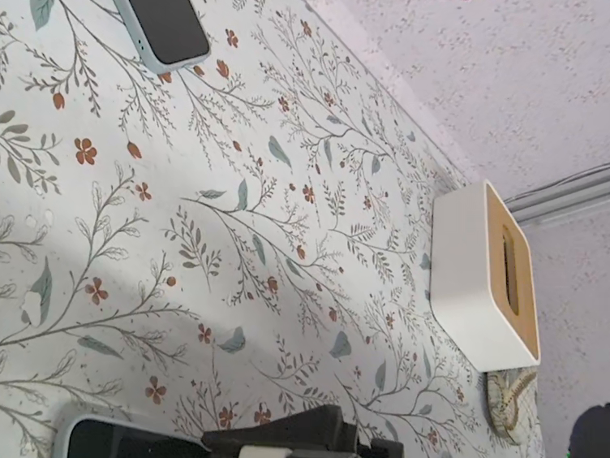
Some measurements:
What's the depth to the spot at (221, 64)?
446 mm
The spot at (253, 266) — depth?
402 mm
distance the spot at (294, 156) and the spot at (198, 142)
125 mm
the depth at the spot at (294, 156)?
499 mm
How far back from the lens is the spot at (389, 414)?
498 mm
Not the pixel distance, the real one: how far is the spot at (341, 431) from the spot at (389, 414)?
239 mm
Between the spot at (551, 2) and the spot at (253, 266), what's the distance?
508 mm
